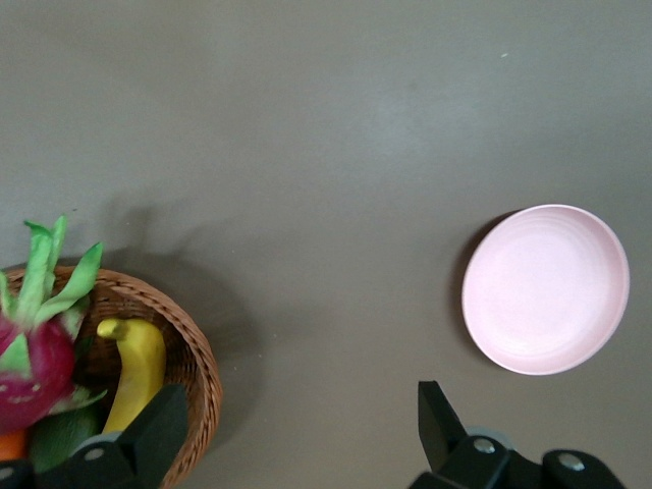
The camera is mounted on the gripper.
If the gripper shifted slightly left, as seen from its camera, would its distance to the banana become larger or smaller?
smaller
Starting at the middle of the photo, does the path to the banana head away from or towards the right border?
away from
